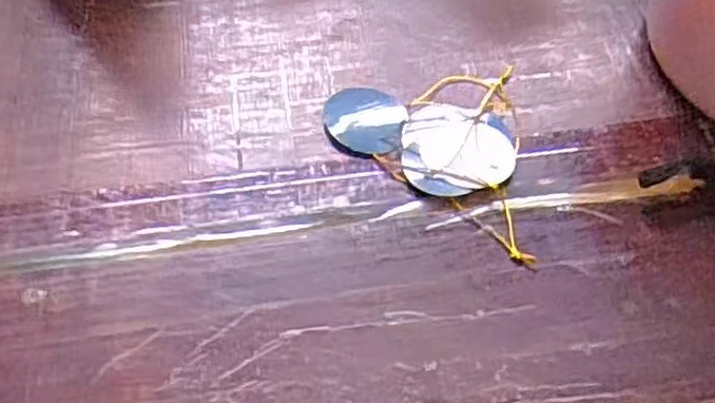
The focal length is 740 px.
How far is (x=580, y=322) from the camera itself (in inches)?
14.40

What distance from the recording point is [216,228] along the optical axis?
395 mm

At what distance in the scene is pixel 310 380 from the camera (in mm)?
344

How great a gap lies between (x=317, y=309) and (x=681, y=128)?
0.805ft

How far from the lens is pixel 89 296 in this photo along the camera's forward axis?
0.368 m

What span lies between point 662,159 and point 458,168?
0.119m

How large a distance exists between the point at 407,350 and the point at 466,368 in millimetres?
29

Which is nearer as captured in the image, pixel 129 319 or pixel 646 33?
pixel 129 319

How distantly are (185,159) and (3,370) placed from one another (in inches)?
5.69

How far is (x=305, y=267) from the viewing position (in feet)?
1.243

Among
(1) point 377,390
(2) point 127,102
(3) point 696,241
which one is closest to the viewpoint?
(1) point 377,390

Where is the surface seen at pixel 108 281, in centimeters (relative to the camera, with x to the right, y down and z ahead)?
(-12.6, 4.0, 37.4)

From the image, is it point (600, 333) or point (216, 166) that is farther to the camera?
point (216, 166)

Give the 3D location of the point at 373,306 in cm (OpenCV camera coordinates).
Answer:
(0.8, 5.2, 36.7)

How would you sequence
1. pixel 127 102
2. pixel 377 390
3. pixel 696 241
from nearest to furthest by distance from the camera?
pixel 377 390, pixel 696 241, pixel 127 102

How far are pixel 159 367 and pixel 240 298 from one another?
51mm

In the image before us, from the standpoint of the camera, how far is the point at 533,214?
0.403m

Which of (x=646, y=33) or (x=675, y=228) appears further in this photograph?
(x=646, y=33)

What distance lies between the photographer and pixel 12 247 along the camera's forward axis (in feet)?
1.262

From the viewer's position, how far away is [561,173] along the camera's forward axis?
1.378ft

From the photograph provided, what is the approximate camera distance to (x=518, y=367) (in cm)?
35.0

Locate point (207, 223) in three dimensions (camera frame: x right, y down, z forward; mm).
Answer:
(-81, 12, 397)

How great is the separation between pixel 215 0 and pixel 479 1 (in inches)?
7.04
